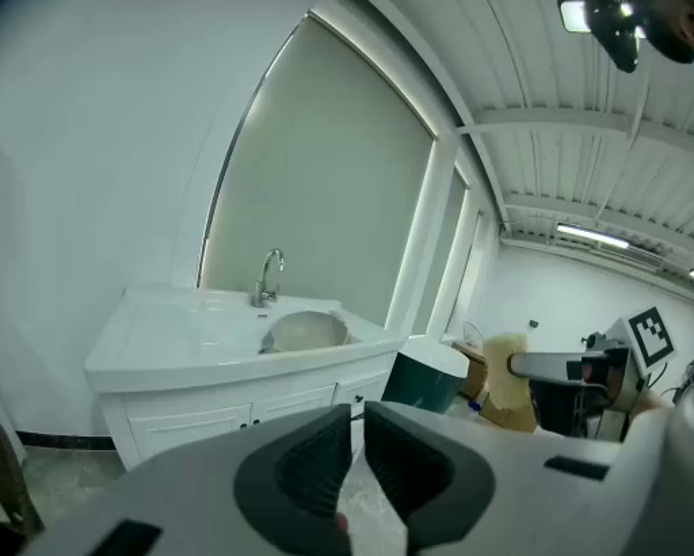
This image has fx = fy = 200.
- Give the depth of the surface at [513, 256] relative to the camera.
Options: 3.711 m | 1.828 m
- 3.711 m
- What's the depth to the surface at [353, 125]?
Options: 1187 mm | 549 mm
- 1187 mm
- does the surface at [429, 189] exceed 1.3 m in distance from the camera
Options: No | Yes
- Yes
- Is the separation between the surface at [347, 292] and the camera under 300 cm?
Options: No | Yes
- Yes
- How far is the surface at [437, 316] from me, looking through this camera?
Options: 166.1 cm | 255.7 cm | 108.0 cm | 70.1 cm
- 255.7 cm
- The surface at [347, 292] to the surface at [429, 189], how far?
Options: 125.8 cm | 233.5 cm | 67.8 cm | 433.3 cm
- 125.8 cm
